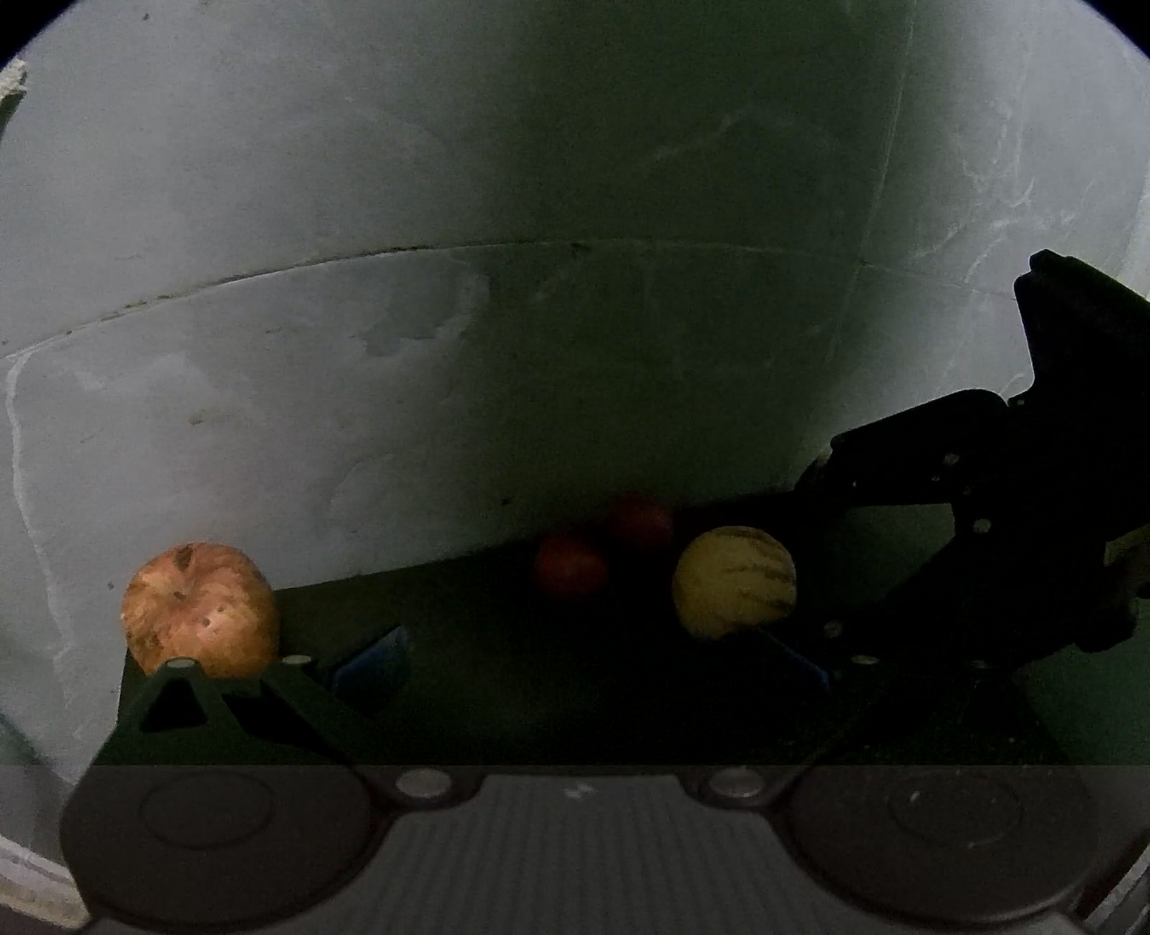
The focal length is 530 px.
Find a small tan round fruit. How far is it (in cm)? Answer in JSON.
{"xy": [732, 579], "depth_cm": 18.7}
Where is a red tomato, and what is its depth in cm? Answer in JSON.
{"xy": [568, 569], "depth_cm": 20.9}
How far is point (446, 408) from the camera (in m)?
0.204
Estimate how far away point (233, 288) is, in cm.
13.8
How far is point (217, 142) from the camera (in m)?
0.104
